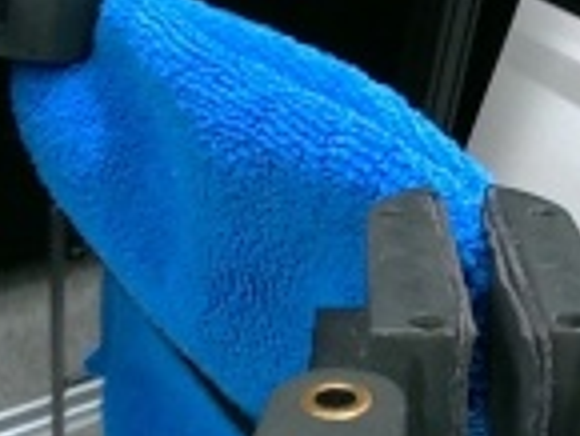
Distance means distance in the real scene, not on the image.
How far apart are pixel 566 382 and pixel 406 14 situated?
1.527 metres

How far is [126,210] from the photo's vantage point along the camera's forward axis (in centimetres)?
18.8

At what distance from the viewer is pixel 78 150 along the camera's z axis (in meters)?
0.198

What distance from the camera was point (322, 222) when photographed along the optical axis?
132 millimetres

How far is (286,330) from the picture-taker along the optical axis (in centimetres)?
14.5

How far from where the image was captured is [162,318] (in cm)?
17.8

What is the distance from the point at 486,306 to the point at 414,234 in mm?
11

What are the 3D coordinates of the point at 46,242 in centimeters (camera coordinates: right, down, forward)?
(-40.8, 4.0, 152.8)

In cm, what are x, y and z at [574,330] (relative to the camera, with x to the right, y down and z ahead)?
(2.5, 1.0, 7.5)

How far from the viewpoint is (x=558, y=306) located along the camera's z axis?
8.0 cm

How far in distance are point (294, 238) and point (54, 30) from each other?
0.083 m

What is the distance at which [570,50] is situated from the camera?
4.984 feet

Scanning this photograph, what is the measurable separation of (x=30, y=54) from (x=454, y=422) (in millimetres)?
143

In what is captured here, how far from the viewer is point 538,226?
100 mm

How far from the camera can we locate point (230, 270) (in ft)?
0.517

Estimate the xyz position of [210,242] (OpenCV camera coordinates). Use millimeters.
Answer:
(-14, 4, 164)
